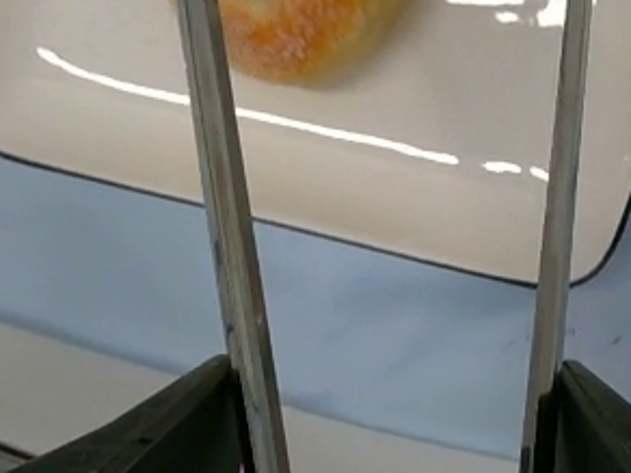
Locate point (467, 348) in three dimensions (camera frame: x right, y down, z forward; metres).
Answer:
(0.056, 0.041, 0.308)

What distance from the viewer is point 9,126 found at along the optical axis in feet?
1.10

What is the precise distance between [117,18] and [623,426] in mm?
266

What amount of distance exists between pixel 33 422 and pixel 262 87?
18.9 centimetres

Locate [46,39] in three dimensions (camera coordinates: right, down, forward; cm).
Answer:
(-9.9, -7.3, 33.3)

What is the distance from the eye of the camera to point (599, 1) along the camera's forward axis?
256mm

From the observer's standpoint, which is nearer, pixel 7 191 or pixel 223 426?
pixel 223 426

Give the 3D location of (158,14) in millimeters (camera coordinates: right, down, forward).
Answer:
(-55, -80, 317)

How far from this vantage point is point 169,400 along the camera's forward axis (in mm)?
125

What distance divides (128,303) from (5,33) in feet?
0.37

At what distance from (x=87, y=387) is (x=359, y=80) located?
182 mm

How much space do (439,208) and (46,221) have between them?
0.17 metres

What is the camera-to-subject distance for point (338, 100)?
11.77 inches

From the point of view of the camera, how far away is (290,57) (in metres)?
0.28

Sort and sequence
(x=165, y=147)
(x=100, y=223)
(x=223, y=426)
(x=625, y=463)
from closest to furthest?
(x=625, y=463) → (x=223, y=426) → (x=165, y=147) → (x=100, y=223)

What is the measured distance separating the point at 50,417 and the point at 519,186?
0.23m

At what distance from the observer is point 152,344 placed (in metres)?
0.36

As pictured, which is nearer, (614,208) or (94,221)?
(614,208)

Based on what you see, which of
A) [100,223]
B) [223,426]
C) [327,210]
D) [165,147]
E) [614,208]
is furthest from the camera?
[100,223]

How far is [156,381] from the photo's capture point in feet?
1.19

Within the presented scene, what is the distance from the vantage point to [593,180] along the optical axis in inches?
10.44

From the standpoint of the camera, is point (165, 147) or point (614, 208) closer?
point (614, 208)

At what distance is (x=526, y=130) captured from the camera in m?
0.27
